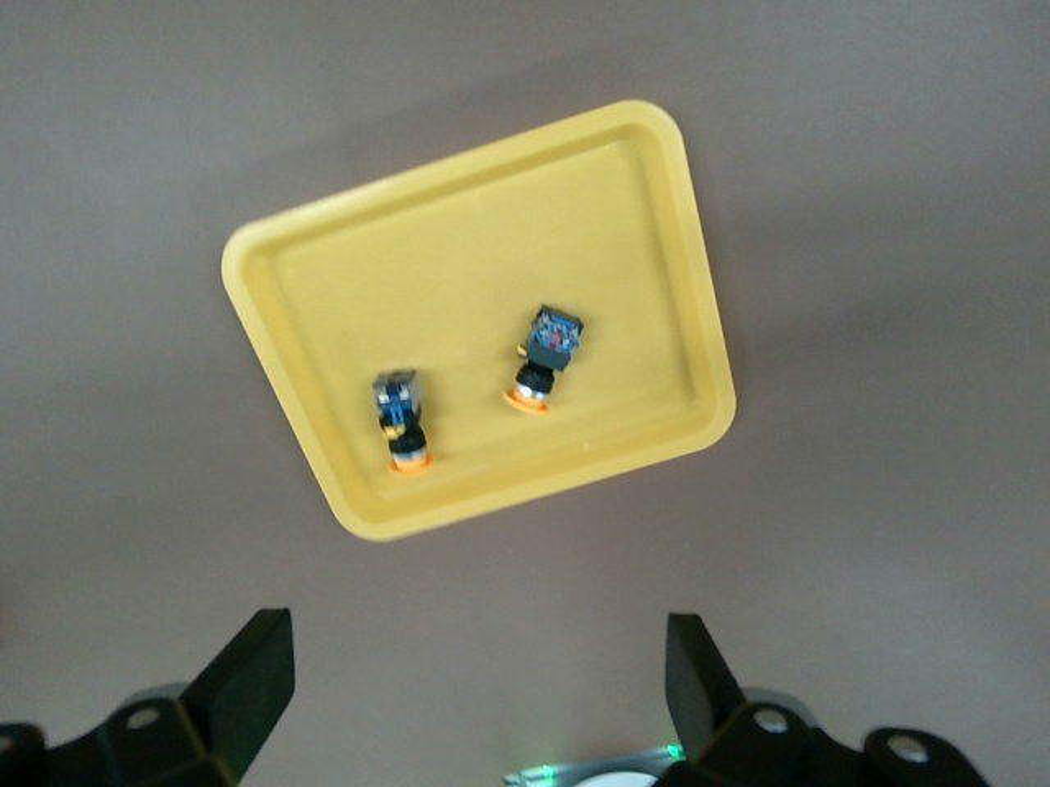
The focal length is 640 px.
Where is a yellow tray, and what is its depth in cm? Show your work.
Location: (424, 269)
Edge pixels: (277, 393), (707, 261)
Apparent size = √((707 - 277)² + (393 - 261)²) = 450 px
Real size ≈ 33.3 cm
Depth = focal length · real size / apparent size = 640 · 33.3 / 450 = 47.4 cm
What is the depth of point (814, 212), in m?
0.472
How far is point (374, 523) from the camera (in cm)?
52.2
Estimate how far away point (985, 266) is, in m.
0.490
